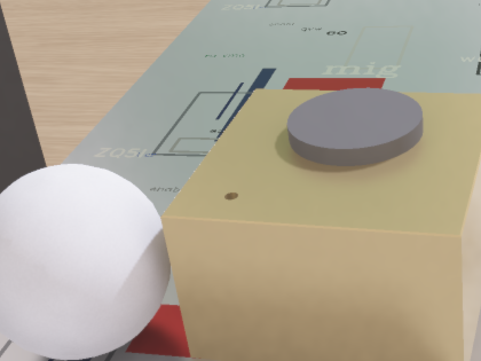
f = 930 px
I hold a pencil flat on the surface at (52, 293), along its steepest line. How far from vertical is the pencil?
about 14°

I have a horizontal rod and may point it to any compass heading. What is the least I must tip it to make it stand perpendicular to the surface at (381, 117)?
about 90°

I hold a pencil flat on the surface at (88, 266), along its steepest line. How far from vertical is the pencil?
about 27°

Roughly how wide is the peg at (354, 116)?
about 5 cm

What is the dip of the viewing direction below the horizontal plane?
about 29°

